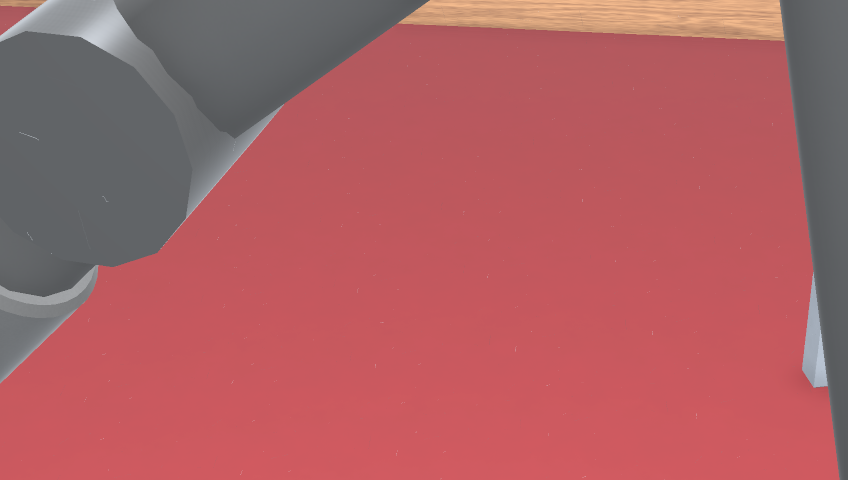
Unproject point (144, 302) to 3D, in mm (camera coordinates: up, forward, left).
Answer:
(-96, 2382, 428)

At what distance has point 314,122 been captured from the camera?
2906mm

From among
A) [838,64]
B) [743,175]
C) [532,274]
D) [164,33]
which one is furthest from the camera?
[743,175]

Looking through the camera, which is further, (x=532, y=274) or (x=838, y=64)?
(x=532, y=274)

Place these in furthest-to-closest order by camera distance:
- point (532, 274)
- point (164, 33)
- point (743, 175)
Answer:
point (743, 175) → point (532, 274) → point (164, 33)

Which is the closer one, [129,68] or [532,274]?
[129,68]

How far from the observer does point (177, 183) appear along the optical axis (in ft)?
1.434

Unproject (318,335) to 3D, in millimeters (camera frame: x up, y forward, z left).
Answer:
(-141, 2290, 155)

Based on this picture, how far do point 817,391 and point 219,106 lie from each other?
181.7cm

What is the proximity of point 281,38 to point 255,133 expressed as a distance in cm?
7.2

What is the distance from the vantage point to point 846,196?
0.385 meters

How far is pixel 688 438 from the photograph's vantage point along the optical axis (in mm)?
2056

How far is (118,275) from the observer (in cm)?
245.2

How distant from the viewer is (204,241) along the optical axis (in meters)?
2.537

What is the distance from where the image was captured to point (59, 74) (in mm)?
430

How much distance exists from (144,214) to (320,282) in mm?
1975

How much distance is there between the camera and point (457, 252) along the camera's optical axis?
2.484m

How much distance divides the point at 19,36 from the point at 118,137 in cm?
3.8

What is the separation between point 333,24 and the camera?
41.3 centimetres

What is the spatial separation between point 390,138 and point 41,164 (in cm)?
239.8

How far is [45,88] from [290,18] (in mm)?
76

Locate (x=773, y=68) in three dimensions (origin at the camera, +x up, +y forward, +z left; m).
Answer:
(0.337, 3.056, -0.686)

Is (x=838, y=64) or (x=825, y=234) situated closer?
(x=838, y=64)
